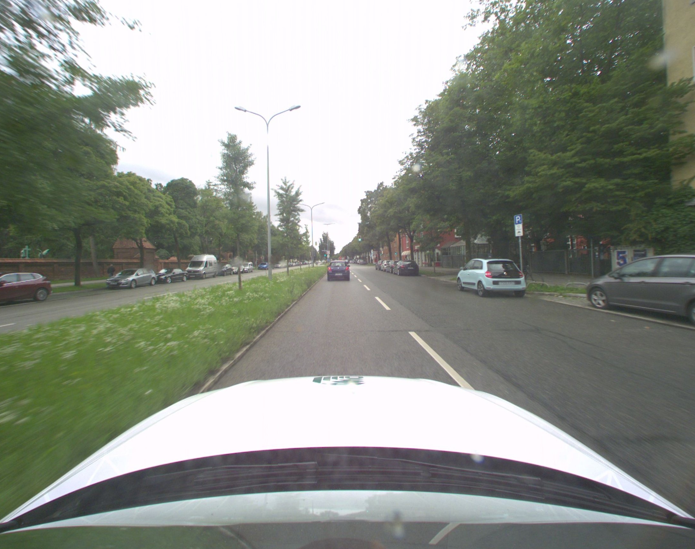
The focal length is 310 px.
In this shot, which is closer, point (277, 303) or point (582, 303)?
point (277, 303)

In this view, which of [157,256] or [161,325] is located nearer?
[161,325]

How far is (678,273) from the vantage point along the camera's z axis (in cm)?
753

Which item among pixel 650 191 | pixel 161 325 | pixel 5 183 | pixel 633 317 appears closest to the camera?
pixel 5 183

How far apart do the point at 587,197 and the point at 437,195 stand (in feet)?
24.0

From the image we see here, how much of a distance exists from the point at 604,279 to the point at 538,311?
7.07 ft

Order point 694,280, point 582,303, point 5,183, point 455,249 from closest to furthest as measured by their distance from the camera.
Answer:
1. point 5,183
2. point 694,280
3. point 582,303
4. point 455,249

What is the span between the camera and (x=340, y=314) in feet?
28.9

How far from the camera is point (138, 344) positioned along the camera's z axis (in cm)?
429

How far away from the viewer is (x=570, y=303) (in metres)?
10.7

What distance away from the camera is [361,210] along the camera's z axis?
162 ft

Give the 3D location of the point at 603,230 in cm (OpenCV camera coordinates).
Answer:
(1189, -208, 1492)

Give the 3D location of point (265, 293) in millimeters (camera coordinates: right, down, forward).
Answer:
(-2819, 627, 10492)

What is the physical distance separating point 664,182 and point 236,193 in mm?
17103

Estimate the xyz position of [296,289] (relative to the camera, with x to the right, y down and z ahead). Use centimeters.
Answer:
(-214, 57, 1267)

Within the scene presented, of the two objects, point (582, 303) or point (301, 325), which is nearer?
point (301, 325)

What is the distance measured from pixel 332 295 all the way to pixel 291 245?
9939 millimetres

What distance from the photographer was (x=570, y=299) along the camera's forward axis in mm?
11378

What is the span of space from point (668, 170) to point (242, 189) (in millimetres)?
17304

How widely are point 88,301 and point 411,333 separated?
1706 cm

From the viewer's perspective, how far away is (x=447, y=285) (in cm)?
1813

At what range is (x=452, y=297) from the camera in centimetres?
1247

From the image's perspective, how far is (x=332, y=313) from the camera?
894cm
